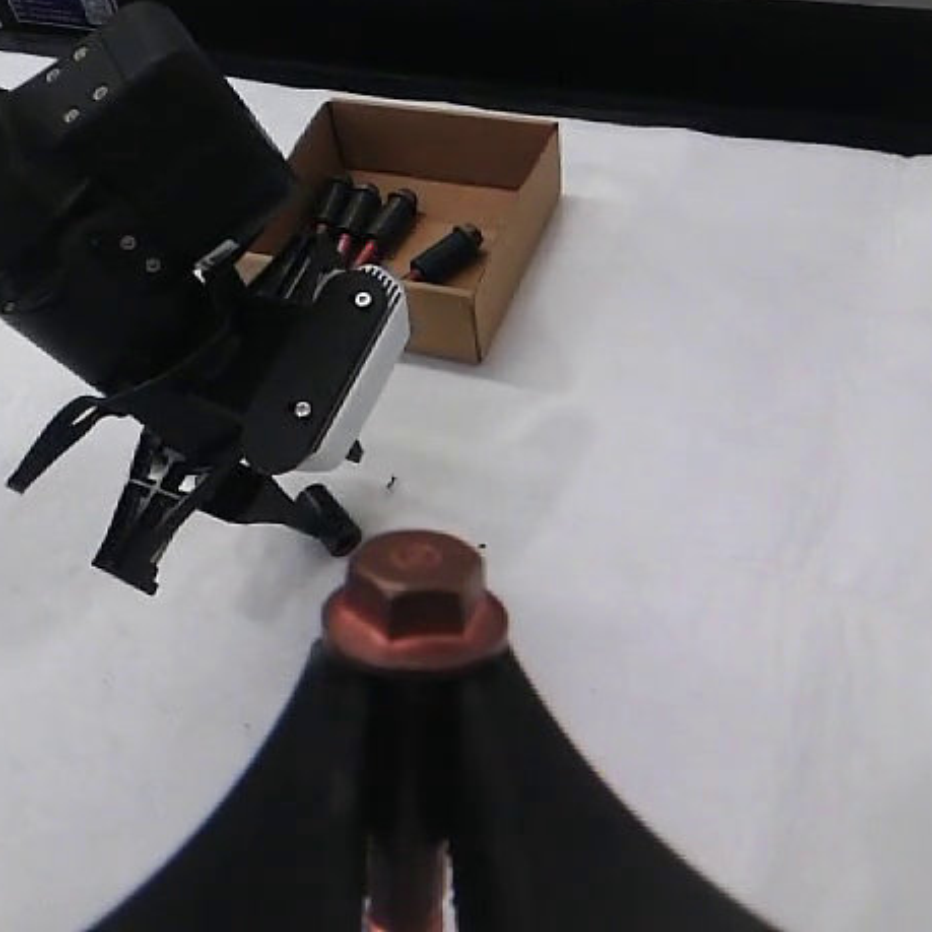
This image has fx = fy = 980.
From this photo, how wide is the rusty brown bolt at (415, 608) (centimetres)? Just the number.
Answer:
1.7
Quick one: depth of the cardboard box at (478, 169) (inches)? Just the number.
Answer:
23.4
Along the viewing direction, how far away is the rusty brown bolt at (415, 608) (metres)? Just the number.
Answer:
0.095
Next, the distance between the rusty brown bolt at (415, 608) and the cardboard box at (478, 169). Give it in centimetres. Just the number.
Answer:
52.6
